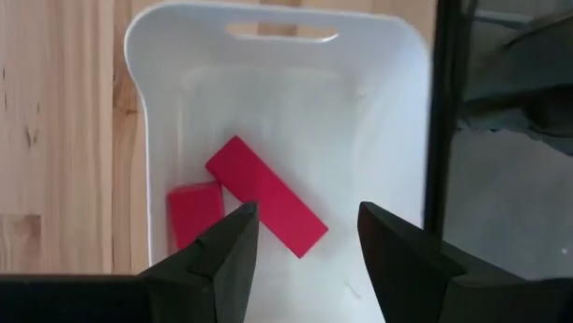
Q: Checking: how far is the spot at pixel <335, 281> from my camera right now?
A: 23.1 centimetres
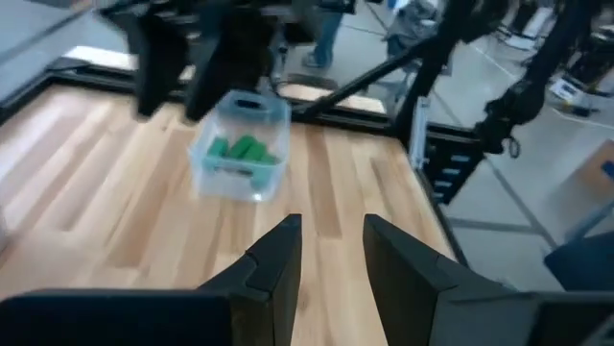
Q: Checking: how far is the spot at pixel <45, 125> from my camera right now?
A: 50.4 centimetres
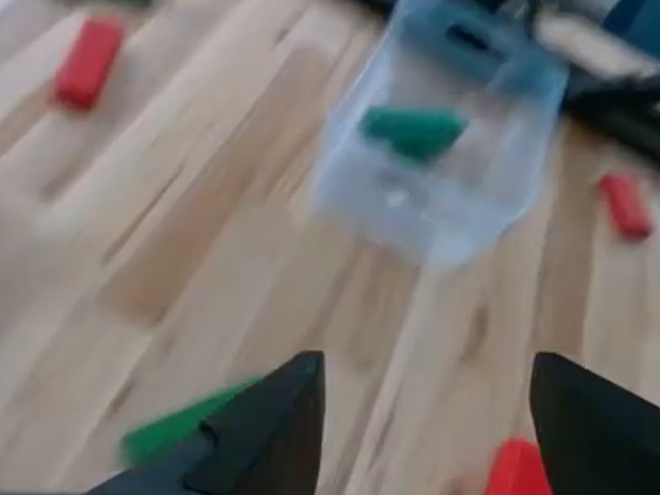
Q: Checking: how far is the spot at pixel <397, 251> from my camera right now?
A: 41.5 centimetres
